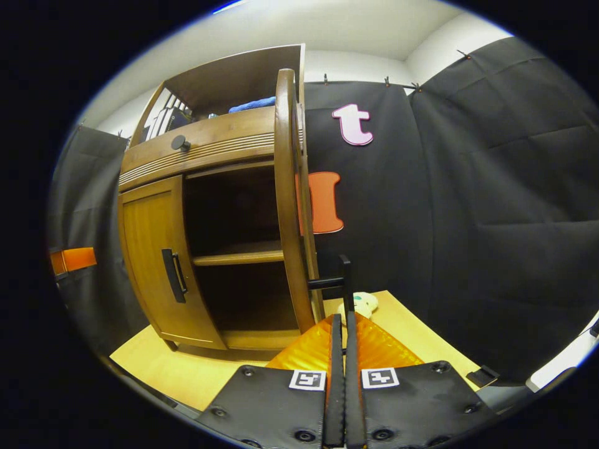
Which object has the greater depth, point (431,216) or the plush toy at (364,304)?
Point (431,216).
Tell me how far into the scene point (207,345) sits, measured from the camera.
458 mm.
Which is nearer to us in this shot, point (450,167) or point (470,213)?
Point (470,213).
